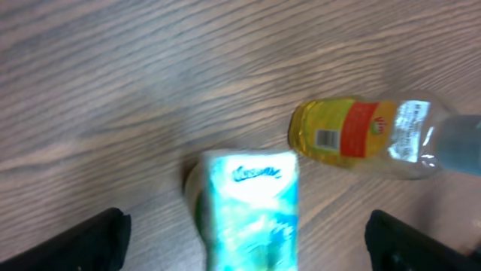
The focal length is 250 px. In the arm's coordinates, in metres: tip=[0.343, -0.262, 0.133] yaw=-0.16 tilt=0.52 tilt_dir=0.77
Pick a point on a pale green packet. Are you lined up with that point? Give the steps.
Pale green packet: pixel (241, 187)
Spot straight below the gripper: (220, 200)
Gap right in the image ~ 0.010 m
Gap up in the image ~ 0.006 m
Image right, in the arm's axes = (cos(yaw), sin(yaw)) = (cos(-0.16), sin(-0.16)) = (0.987, -0.159)
Image up, in the arm's axes = (-sin(yaw), cos(yaw)) = (0.159, 0.987)
Move = gap right * image right + gap up * image up = 0.010 * (0.987, -0.159) + 0.006 * (0.159, 0.987) = (0.011, 0.004) m
Goal = tip + move = (0.343, -0.262) + (0.011, 0.004) = (0.354, -0.258) m
Length of the move = sqrt(0.011**2 + 0.004**2) = 0.012 m
Lined up (within 0.02 m)? 0.012 < 0.02, so yes
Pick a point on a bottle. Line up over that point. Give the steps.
Bottle: pixel (400, 135)
Spot straight below the gripper: (220, 200)
Gap right in the image ~ 0.105 m
Gap up in the image ~ 0.032 m
Image right, in the arm's axes = (cos(yaw), sin(yaw)) = (cos(-0.16), sin(-0.16)) = (0.987, -0.159)
Image up, in the arm's axes = (-sin(yaw), cos(yaw)) = (0.159, 0.987)
Move = gap right * image right + gap up * image up = 0.105 * (0.987, -0.159) + 0.032 * (0.159, 0.987) = (0.109, 0.015) m
Goal = tip + move = (0.343, -0.262) + (0.109, 0.015) = (0.452, -0.247) m
Length of the move = sqrt(0.109**2 + 0.015**2) = 0.110 m
Lined up to begin with (within 0.02 m)? 0.110 >= 0.02, so no
